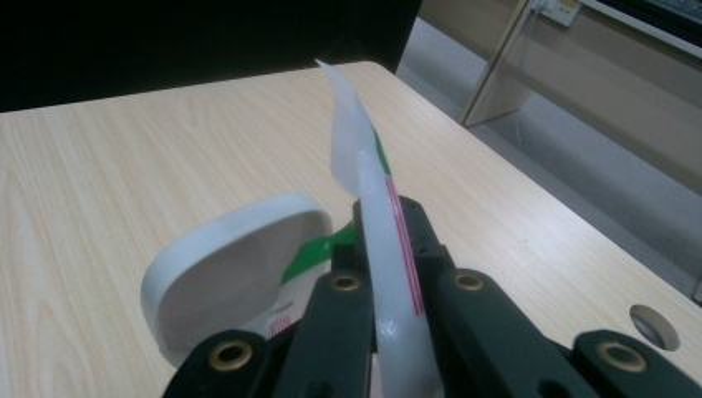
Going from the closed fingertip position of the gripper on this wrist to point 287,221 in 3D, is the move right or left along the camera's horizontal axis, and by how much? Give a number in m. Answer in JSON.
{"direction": "left", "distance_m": 0.031}

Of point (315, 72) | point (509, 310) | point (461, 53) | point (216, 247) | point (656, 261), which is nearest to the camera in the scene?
point (509, 310)

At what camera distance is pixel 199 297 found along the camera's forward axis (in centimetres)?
12.0

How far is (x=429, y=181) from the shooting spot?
17.68 inches

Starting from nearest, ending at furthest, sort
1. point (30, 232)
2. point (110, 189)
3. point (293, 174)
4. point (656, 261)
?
point (30, 232), point (110, 189), point (293, 174), point (656, 261)

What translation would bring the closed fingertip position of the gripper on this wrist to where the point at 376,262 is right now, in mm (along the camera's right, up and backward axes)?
(-3, -8, 32)

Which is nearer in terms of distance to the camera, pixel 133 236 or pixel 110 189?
pixel 133 236

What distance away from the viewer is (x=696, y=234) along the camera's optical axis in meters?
1.688

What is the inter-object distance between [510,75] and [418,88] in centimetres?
51.5

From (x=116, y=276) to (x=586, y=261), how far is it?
48.1 centimetres

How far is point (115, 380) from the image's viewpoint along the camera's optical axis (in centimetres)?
23.1

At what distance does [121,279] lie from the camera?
0.907 ft

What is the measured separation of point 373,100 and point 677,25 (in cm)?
120.0

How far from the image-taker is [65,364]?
23.1 centimetres

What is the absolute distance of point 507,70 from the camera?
5.306 ft

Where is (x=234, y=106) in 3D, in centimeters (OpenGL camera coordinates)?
(-14.8, 11.7, -45.8)

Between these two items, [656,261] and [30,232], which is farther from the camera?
[656,261]

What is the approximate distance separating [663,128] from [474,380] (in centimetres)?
169.8

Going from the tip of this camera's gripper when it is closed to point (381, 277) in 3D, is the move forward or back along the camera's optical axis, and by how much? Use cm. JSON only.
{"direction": "back", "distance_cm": 3.5}

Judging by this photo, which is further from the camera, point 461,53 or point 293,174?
point 461,53

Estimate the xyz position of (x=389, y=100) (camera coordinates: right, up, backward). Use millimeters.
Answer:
(62, 155, -566)

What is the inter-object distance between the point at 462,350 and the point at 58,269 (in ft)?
1.053

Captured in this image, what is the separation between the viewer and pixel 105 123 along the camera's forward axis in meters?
0.387

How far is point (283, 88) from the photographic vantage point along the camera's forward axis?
0.515m

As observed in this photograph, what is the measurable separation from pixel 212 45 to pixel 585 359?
93.3 centimetres

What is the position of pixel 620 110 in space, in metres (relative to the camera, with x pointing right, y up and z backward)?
(1.036, 0.340, -1.371)

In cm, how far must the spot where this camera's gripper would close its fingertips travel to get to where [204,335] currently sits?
7.8
